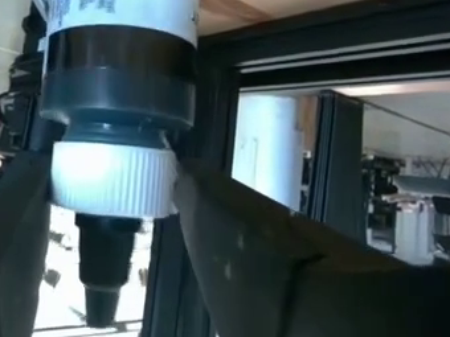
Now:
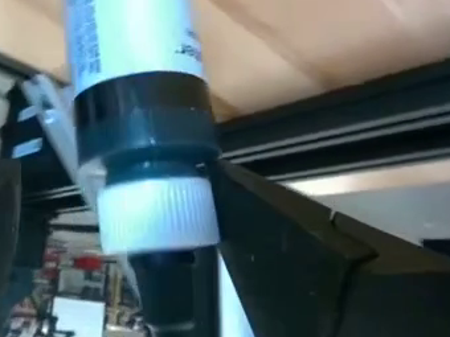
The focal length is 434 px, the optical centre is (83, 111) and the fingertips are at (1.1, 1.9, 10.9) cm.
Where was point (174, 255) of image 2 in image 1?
[120, 222]
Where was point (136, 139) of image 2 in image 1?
[96, 100]
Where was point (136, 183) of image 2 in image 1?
[91, 145]
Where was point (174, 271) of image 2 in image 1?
[117, 238]
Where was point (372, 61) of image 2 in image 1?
out of view
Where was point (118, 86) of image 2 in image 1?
[88, 36]
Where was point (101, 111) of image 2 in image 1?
[68, 59]
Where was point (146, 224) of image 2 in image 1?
[98, 192]
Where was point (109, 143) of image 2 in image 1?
[68, 98]
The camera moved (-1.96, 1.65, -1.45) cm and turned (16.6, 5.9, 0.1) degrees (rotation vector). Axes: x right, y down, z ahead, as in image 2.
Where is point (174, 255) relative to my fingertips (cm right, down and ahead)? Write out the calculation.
Match in image 1: (120, 222)
Lens distortion: small
Without the rotation = (120, 222) rotated by (-16.6, -5.9, -0.1) degrees = (77, 371)
Disparity in y = 371 - 255 = 116 px
Pixels from centre = 371 - 111 = 260 px
Depth = (focal length * move down - pixels from centre * move ahead) / disparity = (434 * 1.65 - 260 * (-1.45)) / 116 = (716.1 - (-377)) / 116 = 1093.1 / 116 = 9.4 cm
Right of the camera = (x - centre x) * depth / focal length = (174 - 83) * 9.4 / 434 = 2.0 cm
Down from the camera = (y - centre y) * depth / focal length = (255 - 111) * 9.4 / 434 = 3.1 cm
Offset = (right, down, depth) - fingertips = (2.0, 3.1, 9.4) - (1.1, 1.9, 10.9) = (0.9, 1.2, -1.5) cm
Is that point where the fingertips would close? yes
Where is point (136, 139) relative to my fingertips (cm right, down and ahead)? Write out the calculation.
Match in image 1: (96, 100)
Lens distortion: small
Without the rotation = (96, 100) rotated by (-16.6, -5.9, -0.1) degrees = (51, 229)
Disparity in y = 229 - 139 = 90 px
Pixels from centre = 229 - 111 = 118 px
Depth = (focal length * move down - pixels from centre * move ahead) / disparity = (434 * 1.65 - 118 * (-1.45)) / 90 = (716.1 - (-171.1)) / 90 = 887.2 / 90 = 9.9 cm
Right of the camera = (x - centre x) * depth / focal length = (136 - 83) * 9.9 / 434 = 1.2 cm
Down from the camera = (y - centre y) * depth / focal length = (139 - 111) * 9.9 / 434 = 0.6 cm
Offset = (right, down, depth) - fingertips = (1.2, 0.6, 9.9) - (1.1, 1.9, 10.9) = (0.1, -1.3, -1.0) cm
Is that point where the fingertips would close? maybe
